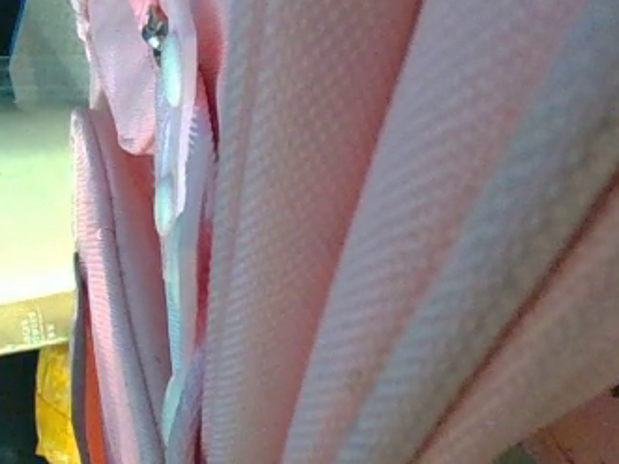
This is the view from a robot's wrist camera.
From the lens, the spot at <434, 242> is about 0.057 meters away.
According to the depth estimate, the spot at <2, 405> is 0.649 meters from the camera.
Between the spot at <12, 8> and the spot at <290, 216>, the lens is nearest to the spot at <290, 216>.
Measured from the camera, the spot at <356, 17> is 0.067 meters away.
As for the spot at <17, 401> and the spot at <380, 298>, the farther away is the spot at <17, 401>.
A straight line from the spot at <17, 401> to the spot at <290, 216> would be 0.660 meters long.
